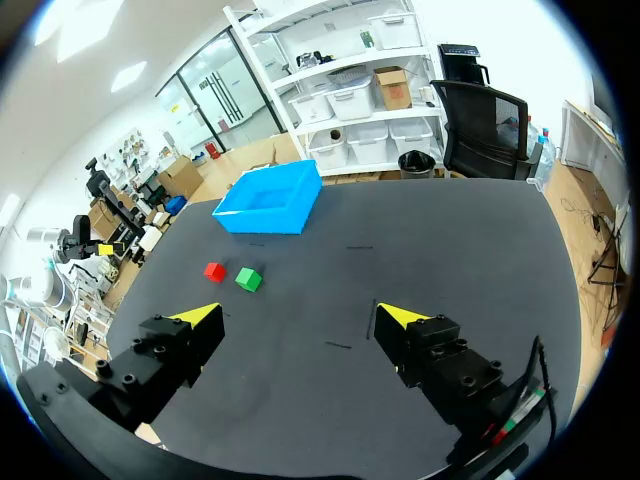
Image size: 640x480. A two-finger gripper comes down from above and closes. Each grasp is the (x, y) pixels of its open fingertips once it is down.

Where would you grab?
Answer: [[245, 299], [258, 266]]

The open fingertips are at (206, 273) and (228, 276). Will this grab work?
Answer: Yes

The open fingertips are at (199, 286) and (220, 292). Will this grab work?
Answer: No

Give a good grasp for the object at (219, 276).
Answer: [[208, 284], [225, 262]]

